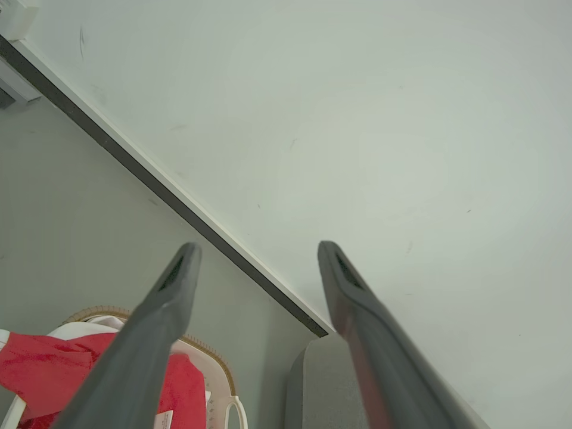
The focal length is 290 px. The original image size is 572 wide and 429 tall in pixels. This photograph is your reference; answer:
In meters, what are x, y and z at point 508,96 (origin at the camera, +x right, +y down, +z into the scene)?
(0.439, -0.234, 0.620)

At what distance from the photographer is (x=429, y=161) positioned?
0.695 metres

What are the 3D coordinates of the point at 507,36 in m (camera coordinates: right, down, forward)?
(0.402, -0.324, 0.567)

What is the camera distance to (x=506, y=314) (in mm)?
922

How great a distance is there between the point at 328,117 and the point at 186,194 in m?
0.403

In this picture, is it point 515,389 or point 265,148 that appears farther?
point 515,389

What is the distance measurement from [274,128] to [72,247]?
1.594 feet

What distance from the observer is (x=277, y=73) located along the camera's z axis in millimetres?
611

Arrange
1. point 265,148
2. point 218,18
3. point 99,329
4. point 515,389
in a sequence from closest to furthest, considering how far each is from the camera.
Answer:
point 99,329 → point 218,18 → point 265,148 → point 515,389

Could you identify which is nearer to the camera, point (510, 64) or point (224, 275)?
point (510, 64)

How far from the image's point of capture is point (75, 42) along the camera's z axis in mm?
579

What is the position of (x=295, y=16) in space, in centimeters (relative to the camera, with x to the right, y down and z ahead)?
(1.7, -37.0, 56.0)

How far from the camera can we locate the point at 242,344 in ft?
2.405

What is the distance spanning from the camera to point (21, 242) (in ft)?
1.438

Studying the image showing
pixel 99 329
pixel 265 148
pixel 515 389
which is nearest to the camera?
pixel 99 329

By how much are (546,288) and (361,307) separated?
42.27 inches

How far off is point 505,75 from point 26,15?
961 millimetres

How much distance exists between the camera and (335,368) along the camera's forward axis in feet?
2.122

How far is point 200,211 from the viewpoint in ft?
2.551

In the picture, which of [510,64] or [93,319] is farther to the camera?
[510,64]

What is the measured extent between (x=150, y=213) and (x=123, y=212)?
0.076 metres

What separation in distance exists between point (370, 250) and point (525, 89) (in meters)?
0.472

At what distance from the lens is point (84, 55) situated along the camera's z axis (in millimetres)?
592
